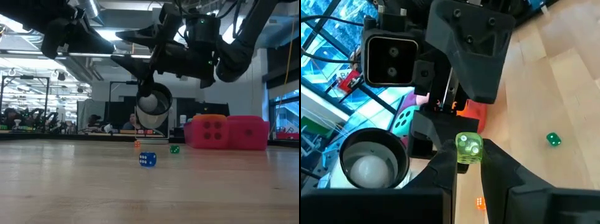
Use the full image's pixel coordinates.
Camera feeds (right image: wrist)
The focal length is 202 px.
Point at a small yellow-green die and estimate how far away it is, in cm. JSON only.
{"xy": [468, 148], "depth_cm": 9.9}
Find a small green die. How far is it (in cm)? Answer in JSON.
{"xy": [554, 139], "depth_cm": 29.1}
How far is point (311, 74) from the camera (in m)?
3.525
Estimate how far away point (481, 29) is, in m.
0.128
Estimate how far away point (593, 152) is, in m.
0.253
